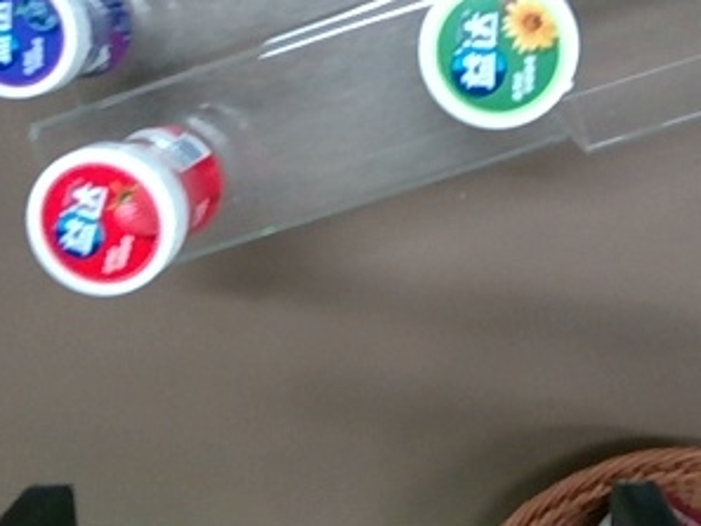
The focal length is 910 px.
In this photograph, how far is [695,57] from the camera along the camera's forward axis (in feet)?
1.697

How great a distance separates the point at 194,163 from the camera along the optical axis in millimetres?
383

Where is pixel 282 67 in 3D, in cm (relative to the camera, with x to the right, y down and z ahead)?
(-4.1, -11.8, 54.1)

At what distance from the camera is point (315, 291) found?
22.72 inches

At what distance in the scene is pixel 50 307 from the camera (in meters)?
0.596

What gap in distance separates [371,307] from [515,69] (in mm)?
290

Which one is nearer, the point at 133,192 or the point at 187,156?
the point at 133,192

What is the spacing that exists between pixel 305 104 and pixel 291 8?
0.190 feet

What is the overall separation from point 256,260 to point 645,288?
0.796 ft

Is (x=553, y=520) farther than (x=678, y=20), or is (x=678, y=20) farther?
(x=553, y=520)

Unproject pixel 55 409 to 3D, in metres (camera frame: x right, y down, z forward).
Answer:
(-0.191, 0.094, 0.614)

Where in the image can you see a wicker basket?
(683, 508)

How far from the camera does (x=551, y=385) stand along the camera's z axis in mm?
578

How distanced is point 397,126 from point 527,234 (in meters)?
0.104

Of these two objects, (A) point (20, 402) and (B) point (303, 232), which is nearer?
(B) point (303, 232)

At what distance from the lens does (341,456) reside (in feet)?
1.982

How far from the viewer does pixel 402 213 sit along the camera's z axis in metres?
0.559

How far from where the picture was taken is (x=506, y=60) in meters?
0.304
